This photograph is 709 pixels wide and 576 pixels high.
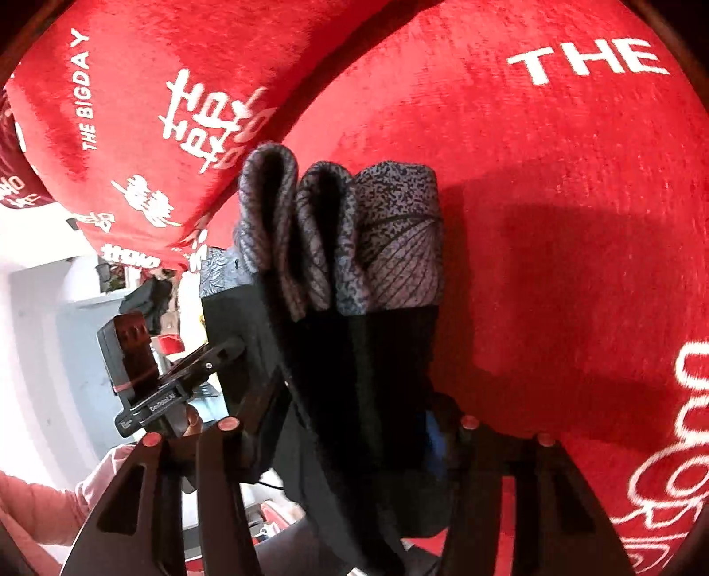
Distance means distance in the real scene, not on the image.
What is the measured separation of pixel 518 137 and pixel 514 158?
0.012 meters

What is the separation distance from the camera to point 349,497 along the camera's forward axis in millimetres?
93

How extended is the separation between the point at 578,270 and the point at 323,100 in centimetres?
24.9

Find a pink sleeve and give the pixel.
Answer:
[40,509]

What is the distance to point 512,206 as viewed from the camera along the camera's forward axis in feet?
0.324

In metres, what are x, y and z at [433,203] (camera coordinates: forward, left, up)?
(0.085, -0.029, 0.033)

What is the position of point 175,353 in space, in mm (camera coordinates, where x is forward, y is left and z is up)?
(1589, 1197, -357)

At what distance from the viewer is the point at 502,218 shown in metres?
0.103

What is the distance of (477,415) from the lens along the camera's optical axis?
118 millimetres

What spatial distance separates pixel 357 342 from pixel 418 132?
5.09 inches

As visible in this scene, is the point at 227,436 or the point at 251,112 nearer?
the point at 227,436

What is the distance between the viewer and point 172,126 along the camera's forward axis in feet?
0.762

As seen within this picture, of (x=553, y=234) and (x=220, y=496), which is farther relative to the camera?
(x=553, y=234)

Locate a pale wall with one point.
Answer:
[44,310]

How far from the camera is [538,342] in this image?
94 millimetres

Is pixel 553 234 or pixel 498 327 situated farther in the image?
pixel 498 327

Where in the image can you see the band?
(336,239)

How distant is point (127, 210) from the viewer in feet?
1.641

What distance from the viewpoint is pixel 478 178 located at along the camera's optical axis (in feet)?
0.361

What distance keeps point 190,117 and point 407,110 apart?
251 mm
